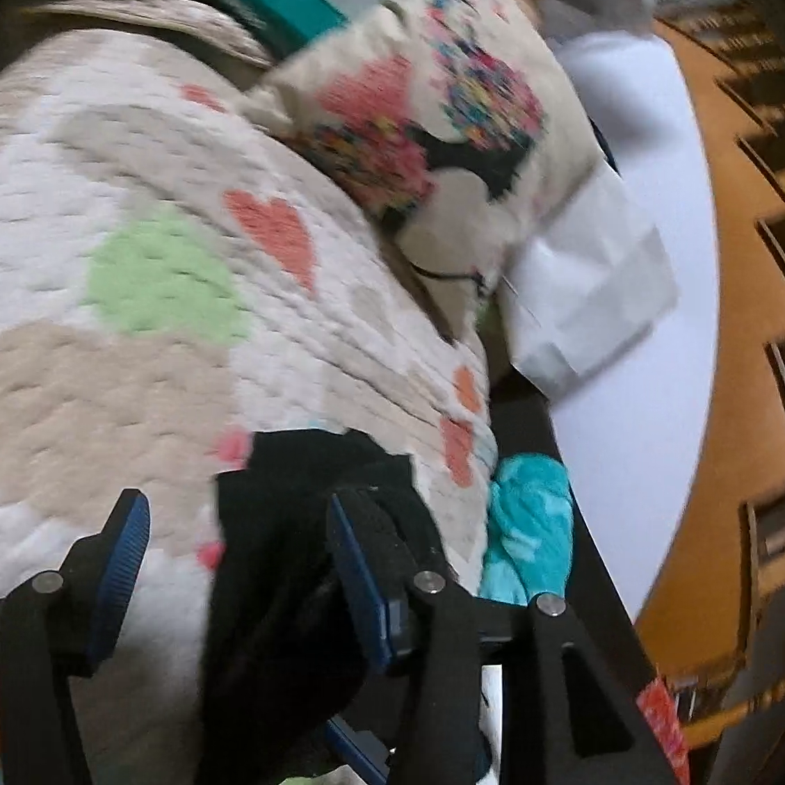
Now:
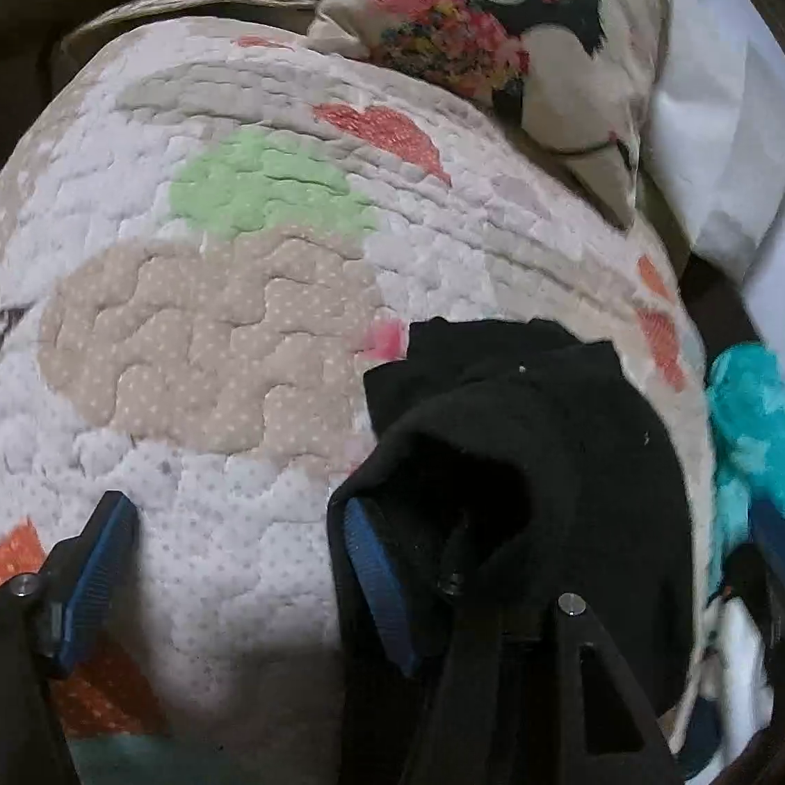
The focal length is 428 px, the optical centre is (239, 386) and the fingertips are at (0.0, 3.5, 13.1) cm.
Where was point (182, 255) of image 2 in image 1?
[90, 347]
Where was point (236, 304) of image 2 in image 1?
[128, 403]
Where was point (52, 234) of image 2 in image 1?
out of view
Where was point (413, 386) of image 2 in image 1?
[259, 485]
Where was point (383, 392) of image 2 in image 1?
[234, 488]
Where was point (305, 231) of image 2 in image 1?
[189, 336]
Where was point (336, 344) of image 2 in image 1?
[197, 447]
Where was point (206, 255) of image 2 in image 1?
[109, 351]
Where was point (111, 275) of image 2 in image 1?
[27, 356]
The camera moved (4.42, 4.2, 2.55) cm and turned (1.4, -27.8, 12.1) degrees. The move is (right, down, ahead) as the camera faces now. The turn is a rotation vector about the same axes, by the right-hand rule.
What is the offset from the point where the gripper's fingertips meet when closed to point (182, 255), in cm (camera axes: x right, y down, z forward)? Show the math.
Match in image 1: (90, 347)
Lens distortion: small
Corrected for the turn = (90, 347) rotated by (-1.4, 27.8, -12.1) degrees = (299, 368)
Parallax in x = 299 − 182 = 117 px
Pixels from centre = 299 − 239 = 60 px
Depth = (focal length × move right − pixels from centre × move ahead) ÷ parallax = (428 × 4.42 − 60 × 2.55) ÷ 117 = (1891.76 − 153) ÷ 117 = 1738.76 ÷ 117 = 14.9 cm
Right of the camera ≈ -2.1 cm
Down from the camera ≈ -4.7 cm
From the fingertips = (right, down, depth) − fingertips = (-2.1, -4.7, 14.9) − (0.0, 3.5, 13.1) = (-2.1, -8.2, 1.8) cm
Would the fingertips close on that exact spot? no
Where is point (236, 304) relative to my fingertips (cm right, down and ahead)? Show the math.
Match in image 1: (128, 403)
Lens distortion: small
Corrected for the turn = (128, 403) rotated by (-1.4, 27.8, -12.1) degrees = (346, 414)
Parallax in x = 346 − 236 = 110 px
Pixels from centre = 346 − 239 = 107 px
Depth = (focal length × move right − pixels from centre × move ahead) ÷ parallax = (428 × 4.42 − 107 × 2.55) ÷ 110 = (1891.76 − 272.85) ÷ 110 = 1618.91 ÷ 110 = 14.7 cm
Right of the camera = (x − centre x) × depth ÷ focal length = (236 − 239) × 14.7 ÷ 428 = -0.1 cm
Down from the camera = (y − centre y) × depth ÷ focal length = (304 − 386) × 14.7 ÷ 428 = -2.8 cm
From the fingertips = (right, down, depth) − fingertips = (-0.1, -2.8, 14.7) − (0.0, 3.5, 13.1) = (-0.1, -6.3, 1.6) cm
Would the fingertips close on that exact spot? no
